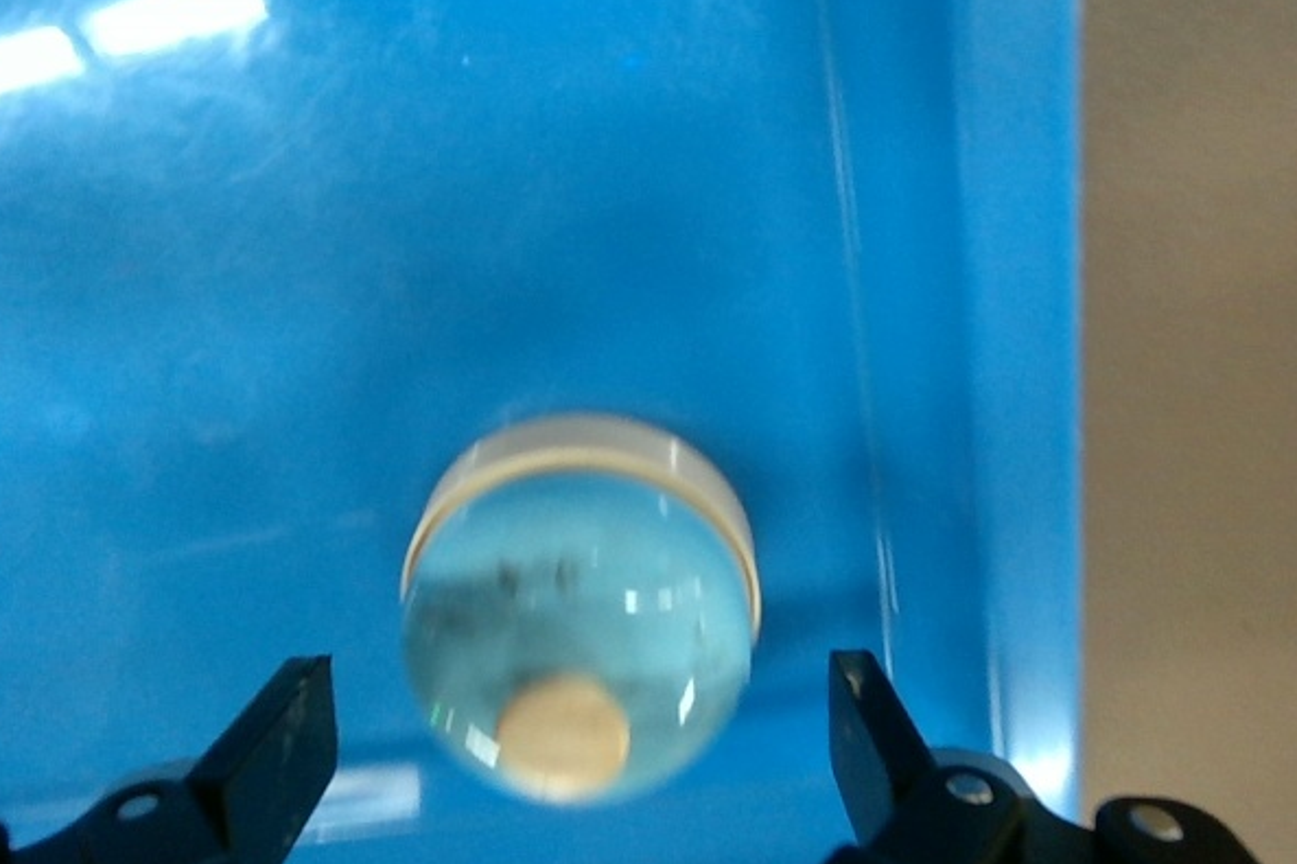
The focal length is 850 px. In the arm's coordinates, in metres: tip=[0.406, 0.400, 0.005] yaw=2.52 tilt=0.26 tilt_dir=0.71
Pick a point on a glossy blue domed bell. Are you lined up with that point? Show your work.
Glossy blue domed bell: pixel (582, 633)
Spot straight below the gripper: (585, 643)
Gap right in the picture ~ 0.005 m
Gap up in the picture ~ 0.033 m
Picture right, in the arm's axes = (cos(yaw), sin(yaw)) = (cos(2.52), sin(2.52)) = (-0.813, 0.582)
Picture up, in the arm's axes = (-sin(yaw), cos(yaw)) = (-0.582, -0.813)
Move = gap right * picture right + gap up * picture up = 0.005 * (-0.813, 0.582) + 0.033 * (-0.582, -0.813) = (-0.023, -0.024) m
Goal = tip + move = (0.406, 0.400) + (-0.023, -0.024) = (0.383, 0.376) m
Distance to move = sqrt((-0.023)**2 + (-0.024)**2) = 0.033 m
Lined up (within 0.02 m)? 0.033 >= 0.02, so no
